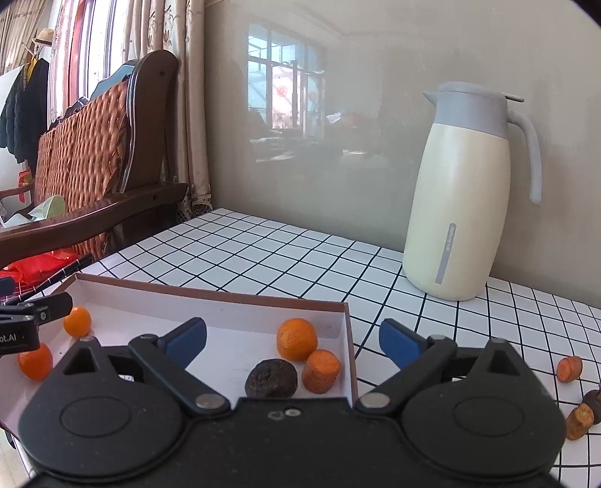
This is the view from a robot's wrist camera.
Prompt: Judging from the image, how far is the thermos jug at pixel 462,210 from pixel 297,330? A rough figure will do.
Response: 9 inches

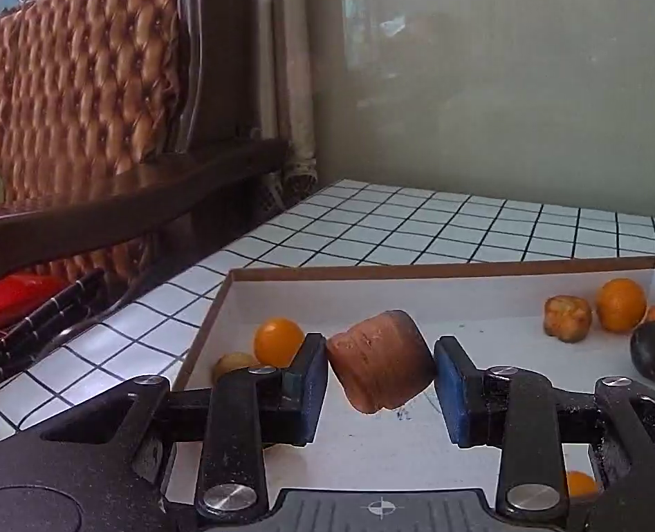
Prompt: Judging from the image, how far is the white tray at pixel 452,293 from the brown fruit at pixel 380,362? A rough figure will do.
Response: 9 inches

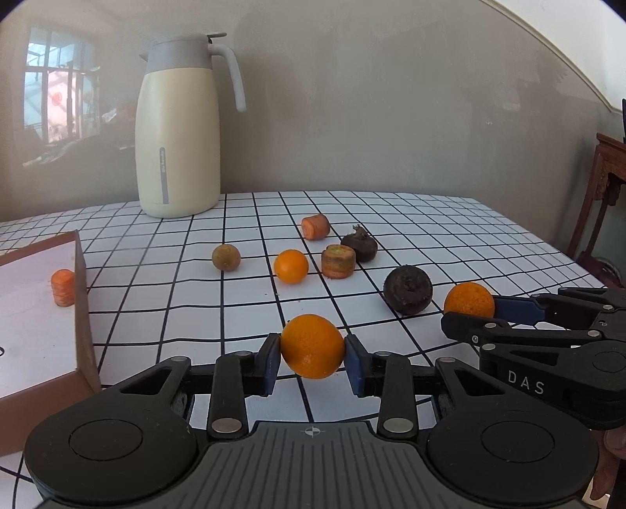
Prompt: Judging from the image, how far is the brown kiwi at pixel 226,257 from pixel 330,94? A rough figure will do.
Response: 16 inches

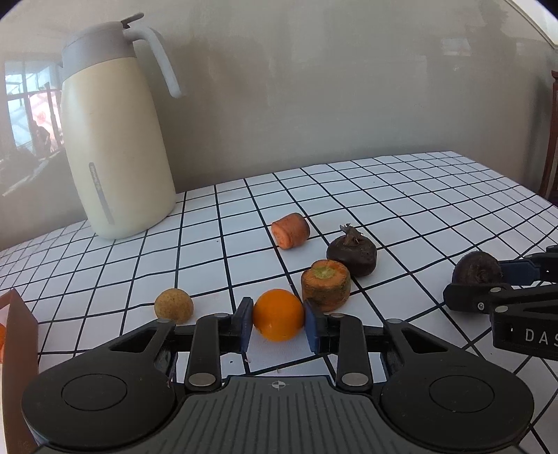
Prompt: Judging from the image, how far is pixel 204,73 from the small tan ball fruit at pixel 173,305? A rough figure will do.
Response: 14 inches

